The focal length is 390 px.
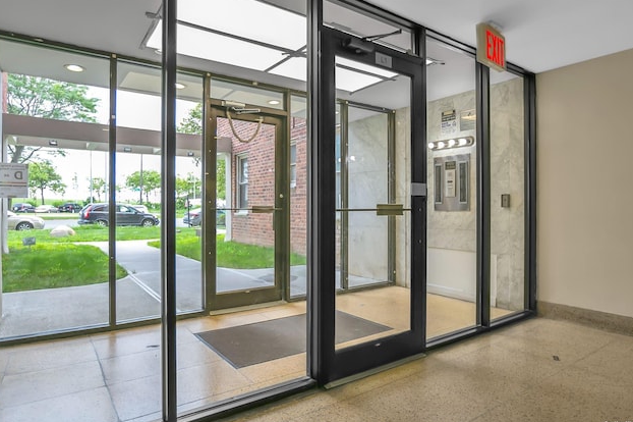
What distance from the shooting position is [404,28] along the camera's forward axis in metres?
3.17

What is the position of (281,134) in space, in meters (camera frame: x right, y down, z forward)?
(-0.45, -0.97, 4.90)

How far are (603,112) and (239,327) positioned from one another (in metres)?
4.22

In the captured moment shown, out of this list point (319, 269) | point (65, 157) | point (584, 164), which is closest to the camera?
point (319, 269)

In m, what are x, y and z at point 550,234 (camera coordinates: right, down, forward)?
(2.59, 0.27, 4.32)

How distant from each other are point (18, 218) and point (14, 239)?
25cm

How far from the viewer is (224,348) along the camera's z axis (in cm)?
333

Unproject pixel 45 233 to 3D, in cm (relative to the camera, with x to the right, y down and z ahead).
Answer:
(-220, 19, 313)

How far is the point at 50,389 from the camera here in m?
2.57

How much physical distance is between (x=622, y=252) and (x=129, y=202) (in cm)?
471

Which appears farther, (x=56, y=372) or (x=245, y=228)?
(x=245, y=228)

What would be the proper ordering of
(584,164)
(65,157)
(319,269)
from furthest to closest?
1. (584,164)
2. (65,157)
3. (319,269)

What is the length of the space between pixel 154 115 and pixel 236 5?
56.1 inches

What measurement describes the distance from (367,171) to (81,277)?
2.89 meters

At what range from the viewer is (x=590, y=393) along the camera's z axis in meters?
2.52

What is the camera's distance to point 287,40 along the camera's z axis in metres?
3.35

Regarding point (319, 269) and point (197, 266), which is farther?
point (197, 266)

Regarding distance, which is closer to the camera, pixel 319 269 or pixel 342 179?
pixel 319 269

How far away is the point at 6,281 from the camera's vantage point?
304 centimetres

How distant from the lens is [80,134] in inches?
135

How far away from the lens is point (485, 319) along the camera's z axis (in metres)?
3.79

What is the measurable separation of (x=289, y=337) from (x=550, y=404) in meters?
2.09

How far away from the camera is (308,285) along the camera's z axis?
2.67 m
